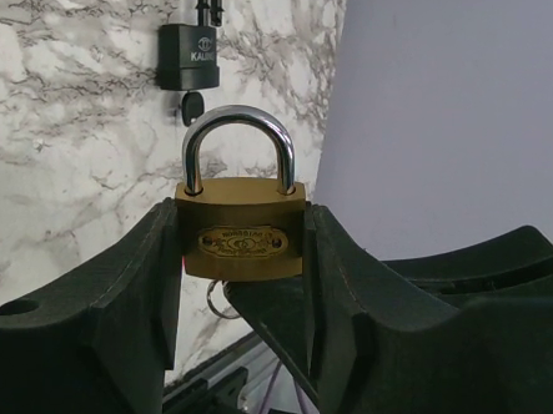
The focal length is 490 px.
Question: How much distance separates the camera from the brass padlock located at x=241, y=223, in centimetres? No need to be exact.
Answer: 14 cm.

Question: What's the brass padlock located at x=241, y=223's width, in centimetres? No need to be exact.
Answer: 4 cm.

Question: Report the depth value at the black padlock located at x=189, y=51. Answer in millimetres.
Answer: 358 mm.

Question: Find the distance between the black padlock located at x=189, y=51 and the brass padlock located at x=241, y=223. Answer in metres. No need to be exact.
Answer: 0.25 m.

